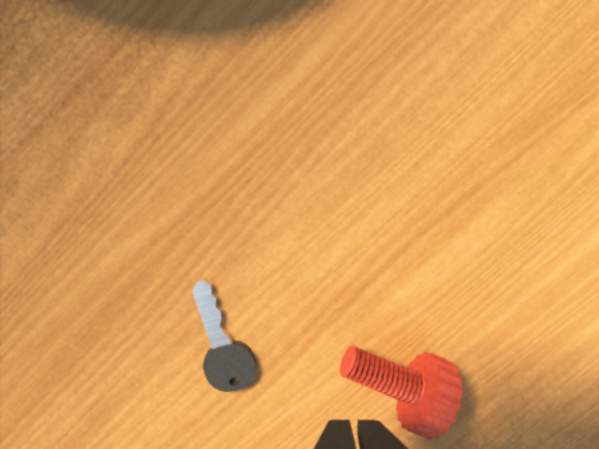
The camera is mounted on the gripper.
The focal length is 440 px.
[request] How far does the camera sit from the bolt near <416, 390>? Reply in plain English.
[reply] 155 millimeters from the camera.
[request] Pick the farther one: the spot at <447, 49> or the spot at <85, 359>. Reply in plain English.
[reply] Looks like the spot at <85, 359>.
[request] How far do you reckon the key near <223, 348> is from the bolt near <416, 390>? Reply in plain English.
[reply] Around 72 millimeters, point to point.
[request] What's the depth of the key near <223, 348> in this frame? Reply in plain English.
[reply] That's 165 millimeters.
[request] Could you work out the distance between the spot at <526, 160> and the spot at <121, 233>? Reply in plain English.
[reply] Straight line: 146 millimeters.
